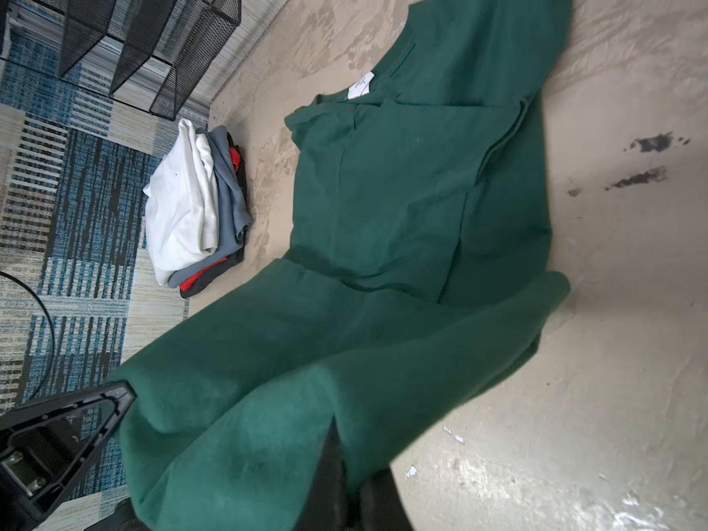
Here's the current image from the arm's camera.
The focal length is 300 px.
The z-distance from the camera to point (226, 143) is 51.7 cm.
The Euclidean distance from point (623, 236) to point (475, 245) measures 7.8 cm.
The direct distance between point (182, 217) and point (699, 59) works out to 56.6 cm.
The real-world distance between point (226, 143) and point (649, 174) is approximately 54.4 cm.
